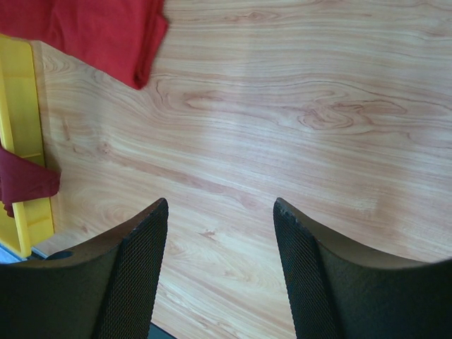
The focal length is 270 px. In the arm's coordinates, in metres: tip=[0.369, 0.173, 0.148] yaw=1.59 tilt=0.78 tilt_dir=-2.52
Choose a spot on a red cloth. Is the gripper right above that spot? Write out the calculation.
Red cloth: pixel (115, 35)
Going straight down, the gripper lands at: (290, 160)
Gap right in the picture ~ -0.200 m
Gap up in the picture ~ 0.128 m
Picture right, in the arm's axes = (cos(yaw), sin(yaw)) = (cos(1.59), sin(1.59)) = (-0.019, 1.000)
Picture up, in the arm's axes = (-sin(yaw), cos(yaw)) = (-1.000, -0.019)
Move = gap right * picture right + gap up * picture up = -0.200 * (-0.019, 1.000) + 0.128 * (-1.000, -0.019) = (-0.124, -0.202) m
New position = tip + move = (0.369, 0.173) + (-0.124, -0.202) = (0.245, -0.029) m
Length of the move = sqrt((-0.124)**2 + (-0.202)**2) = 0.237 m
Lined up (within 0.02 m)? 0.237 >= 0.02, so no
